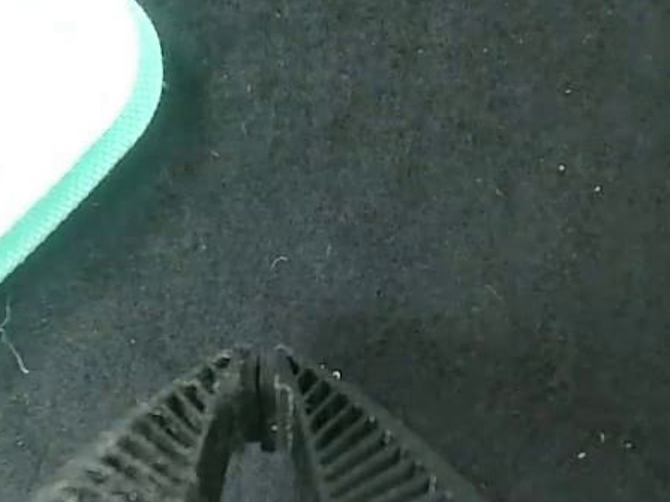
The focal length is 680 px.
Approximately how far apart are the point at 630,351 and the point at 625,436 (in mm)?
18

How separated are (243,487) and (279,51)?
9.9cm

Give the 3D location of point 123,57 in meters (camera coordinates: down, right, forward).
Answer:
(-0.044, -0.048, 0.156)

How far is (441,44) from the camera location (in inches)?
6.16

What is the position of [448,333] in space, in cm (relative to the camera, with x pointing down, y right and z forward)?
(1.8, 2.5, 14.9)

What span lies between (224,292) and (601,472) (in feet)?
0.293

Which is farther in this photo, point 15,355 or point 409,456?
point 15,355

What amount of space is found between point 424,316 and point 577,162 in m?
0.047

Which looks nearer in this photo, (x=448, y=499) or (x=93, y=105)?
(x=448, y=499)

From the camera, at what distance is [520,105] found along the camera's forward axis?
0.504 feet

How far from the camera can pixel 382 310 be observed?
15.0cm

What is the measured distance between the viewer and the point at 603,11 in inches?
6.08

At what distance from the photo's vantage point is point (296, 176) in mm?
155

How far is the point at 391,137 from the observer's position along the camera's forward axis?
155 mm

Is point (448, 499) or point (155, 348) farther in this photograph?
point (155, 348)

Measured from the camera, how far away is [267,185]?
0.510 feet

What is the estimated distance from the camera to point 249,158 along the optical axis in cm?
15.6

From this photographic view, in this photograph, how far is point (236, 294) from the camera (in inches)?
6.03

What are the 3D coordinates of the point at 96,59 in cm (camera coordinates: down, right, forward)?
(-4.4, -5.5, 15.6)

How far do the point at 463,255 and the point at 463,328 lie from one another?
0.016 meters
